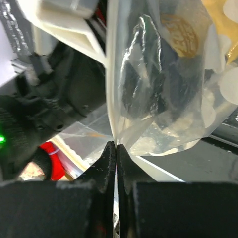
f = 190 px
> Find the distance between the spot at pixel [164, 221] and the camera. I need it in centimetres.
It's about 3.0 cm away.
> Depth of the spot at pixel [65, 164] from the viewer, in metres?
Roughly 0.966 m from the viewpoint.
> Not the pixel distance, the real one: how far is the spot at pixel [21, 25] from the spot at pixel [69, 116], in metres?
Straight line: 0.519 m.
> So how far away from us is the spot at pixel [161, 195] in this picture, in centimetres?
It's 3.3 cm away.
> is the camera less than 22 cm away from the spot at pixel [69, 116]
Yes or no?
yes
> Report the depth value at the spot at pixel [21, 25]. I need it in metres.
Roughly 0.535 m from the viewpoint.
